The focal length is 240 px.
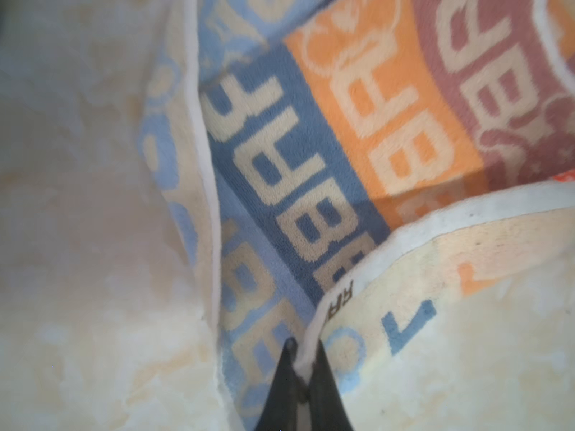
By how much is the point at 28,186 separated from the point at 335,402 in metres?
0.186

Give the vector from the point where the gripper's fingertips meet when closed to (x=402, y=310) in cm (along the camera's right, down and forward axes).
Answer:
(5.6, -0.3, 3.1)

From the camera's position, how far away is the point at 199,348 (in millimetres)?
152

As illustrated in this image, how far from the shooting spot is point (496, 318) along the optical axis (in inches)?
5.95

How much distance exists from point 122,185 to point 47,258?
0.058 m

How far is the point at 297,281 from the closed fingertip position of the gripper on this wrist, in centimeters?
4.5

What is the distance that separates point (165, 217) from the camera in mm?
145

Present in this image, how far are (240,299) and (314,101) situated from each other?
10.8 centimetres

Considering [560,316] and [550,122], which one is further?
[560,316]

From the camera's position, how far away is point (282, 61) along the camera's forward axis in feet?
0.373

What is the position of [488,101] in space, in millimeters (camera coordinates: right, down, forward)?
(102, -54, 116)

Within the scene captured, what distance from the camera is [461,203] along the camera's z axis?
0.363ft

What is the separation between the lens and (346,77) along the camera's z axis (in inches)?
4.44

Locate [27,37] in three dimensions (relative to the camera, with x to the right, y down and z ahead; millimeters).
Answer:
(-138, -89, 137)

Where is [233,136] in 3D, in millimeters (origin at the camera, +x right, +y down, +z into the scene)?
(-27, -37, 123)

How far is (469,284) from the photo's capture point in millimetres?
127

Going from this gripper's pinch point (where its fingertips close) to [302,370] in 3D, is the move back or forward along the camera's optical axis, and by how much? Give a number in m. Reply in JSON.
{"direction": "back", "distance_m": 0.019}

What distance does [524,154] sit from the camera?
117 mm

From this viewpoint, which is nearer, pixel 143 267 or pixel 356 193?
pixel 356 193

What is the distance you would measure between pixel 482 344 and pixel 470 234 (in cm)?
8.9

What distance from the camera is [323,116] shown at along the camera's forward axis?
117 millimetres

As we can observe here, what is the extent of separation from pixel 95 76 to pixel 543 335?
0.315m

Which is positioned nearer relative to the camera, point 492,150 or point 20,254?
point 492,150

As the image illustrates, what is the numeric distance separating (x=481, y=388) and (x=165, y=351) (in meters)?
0.208

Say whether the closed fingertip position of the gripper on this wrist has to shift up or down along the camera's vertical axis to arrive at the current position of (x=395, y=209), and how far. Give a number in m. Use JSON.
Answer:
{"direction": "up", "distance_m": 0.053}
